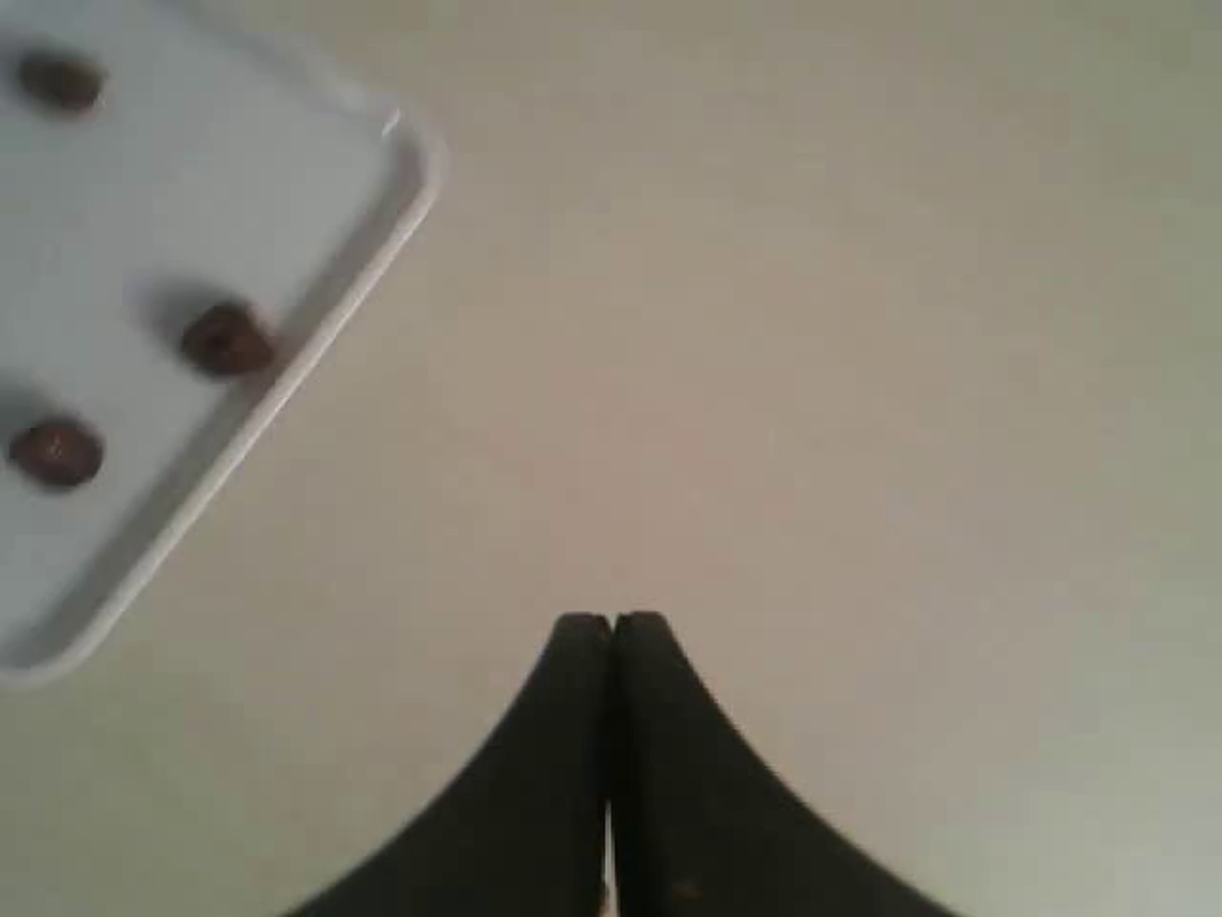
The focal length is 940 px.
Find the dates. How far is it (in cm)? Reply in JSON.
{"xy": [226, 339], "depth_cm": 32.4}
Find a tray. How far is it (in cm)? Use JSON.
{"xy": [373, 237], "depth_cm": 35.3}
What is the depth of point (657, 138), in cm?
37.5
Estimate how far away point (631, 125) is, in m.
0.375
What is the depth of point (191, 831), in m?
0.315
